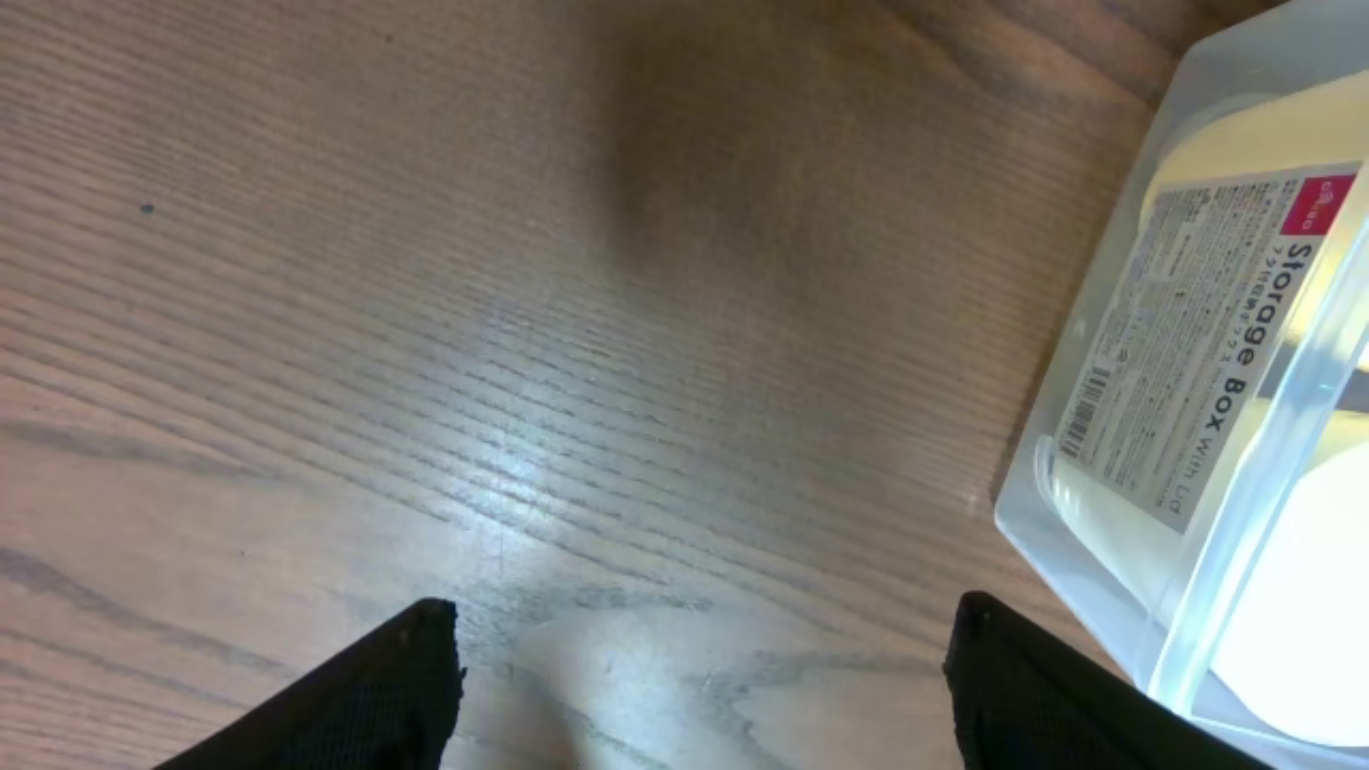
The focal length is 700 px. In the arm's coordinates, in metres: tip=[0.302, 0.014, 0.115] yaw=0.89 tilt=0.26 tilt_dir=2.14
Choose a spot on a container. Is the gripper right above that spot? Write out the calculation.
Container: pixel (1181, 510)
Where the gripper would land: (656, 411)
Offset right in the image ~ 0.109 m
Offset up in the image ~ -0.002 m
Image right, in the arm's axes = (cos(yaw), sin(yaw)) = (cos(0.89), sin(0.89)) = (0.629, 0.777)
Image up, in the arm's axes = (-sin(yaw), cos(yaw)) = (-0.777, 0.629)
Move = offset right * image right + offset up * image up = 0.109 * (0.629, 0.777) + (-0.002) * (-0.777, 0.629) = (0.070, 0.083) m
New position = tip + move = (0.302, 0.014) + (0.070, 0.083) = (0.372, 0.097) m
Length of the move = sqrt(0.070**2 + 0.083**2) = 0.109 m
Lined up (within 0.02 m)? 0.109 >= 0.02, so no
